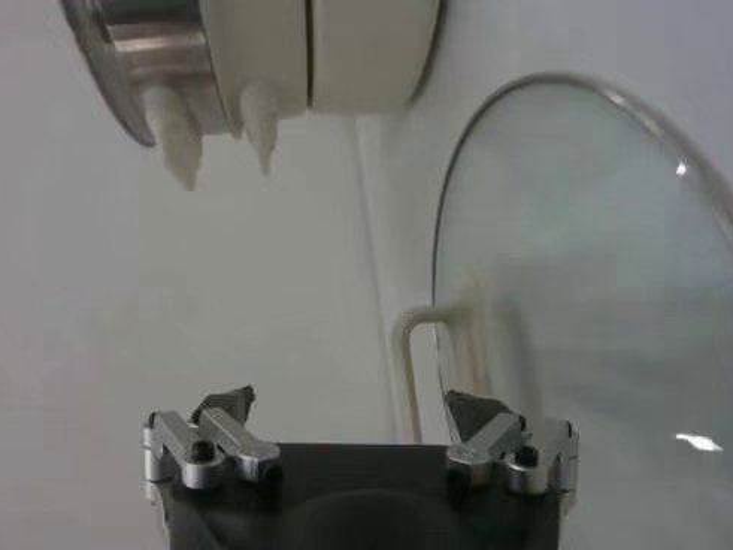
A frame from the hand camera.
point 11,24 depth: 62.6 centimetres.
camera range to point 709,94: 14.9 centimetres.
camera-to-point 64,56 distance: 63.5 centimetres.
